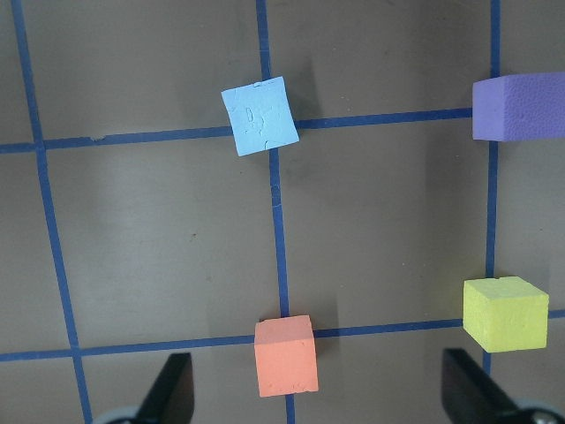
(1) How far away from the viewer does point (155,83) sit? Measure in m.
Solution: It's 0.423 metres away.
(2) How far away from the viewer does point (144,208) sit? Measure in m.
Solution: It's 0.448 metres away.
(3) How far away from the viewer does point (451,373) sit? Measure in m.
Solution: It's 0.136 metres away.
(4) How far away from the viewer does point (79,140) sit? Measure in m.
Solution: It's 0.433 metres away.
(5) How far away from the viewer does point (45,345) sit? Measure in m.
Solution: It's 0.475 metres away.
